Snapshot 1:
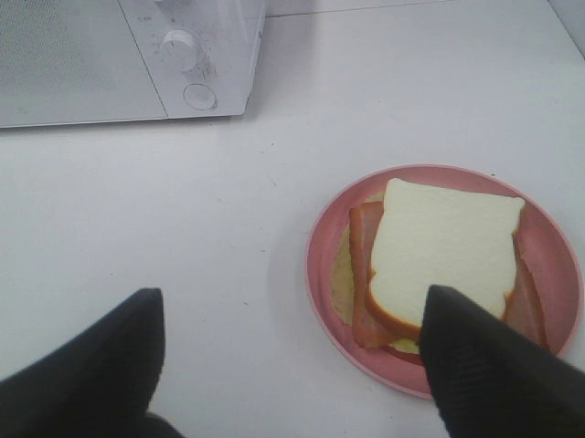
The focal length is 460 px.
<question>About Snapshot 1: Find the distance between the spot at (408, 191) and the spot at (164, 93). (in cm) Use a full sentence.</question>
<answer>Between the spot at (408, 191) and the spot at (164, 93), the distance is 29.5cm.</answer>
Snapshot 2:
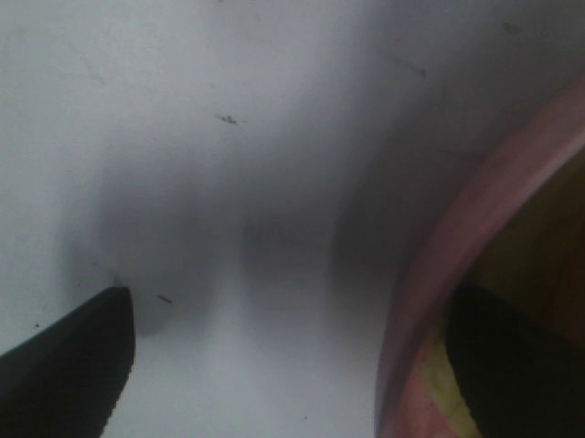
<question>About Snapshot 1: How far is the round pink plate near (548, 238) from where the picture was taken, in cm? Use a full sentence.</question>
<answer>The round pink plate near (548, 238) has a depth from the camera of 37.0cm.</answer>
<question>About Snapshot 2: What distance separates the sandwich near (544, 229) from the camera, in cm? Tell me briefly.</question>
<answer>The sandwich near (544, 229) sits 11.5cm from the camera.</answer>
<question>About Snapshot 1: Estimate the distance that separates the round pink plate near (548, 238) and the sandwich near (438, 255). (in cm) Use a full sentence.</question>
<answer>Measured point to point, the round pink plate near (548, 238) and the sandwich near (438, 255) are 10.0cm apart.</answer>
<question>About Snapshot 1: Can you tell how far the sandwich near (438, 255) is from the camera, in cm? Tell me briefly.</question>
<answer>From the lens, the sandwich near (438, 255) is about 34.4cm away.</answer>
